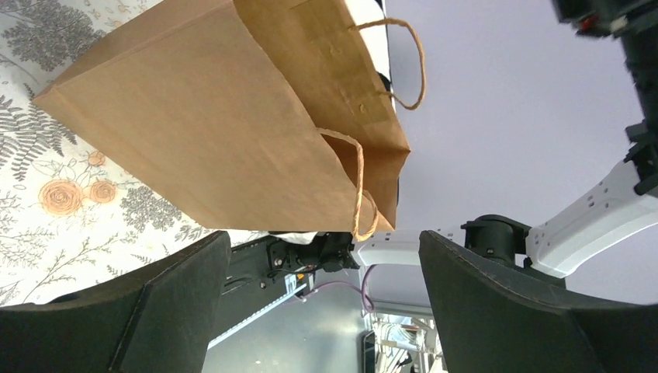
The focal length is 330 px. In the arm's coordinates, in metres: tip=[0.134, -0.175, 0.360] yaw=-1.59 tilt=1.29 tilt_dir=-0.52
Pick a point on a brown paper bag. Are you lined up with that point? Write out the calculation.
Brown paper bag: at (202, 95)
Where the gripper would land if lowered vertically: (23, 232)
Offset right in the picture: about 0.027 m
Offset up in the picture: about 0.103 m
Picture right, in the arm's axes = (cos(yaw), sin(yaw)) = (cos(-1.59), sin(-1.59)) = (-0.019, -1.000)
Picture up, in the arm's axes = (-sin(yaw), cos(yaw)) = (1.000, -0.019)
Move = offset right * picture right + offset up * picture up = 0.027 * (-0.019, -1.000) + 0.103 * (1.000, -0.019) = (0.102, -0.029) m
Target = tip + move = (0.134, -0.175) + (0.102, -0.029) = (0.236, -0.204) m
Length of the move = sqrt(0.102^2 + (-0.029)^2) = 0.106 m
Lined up (within 0.02 m)? 0.106 >= 0.02, so no
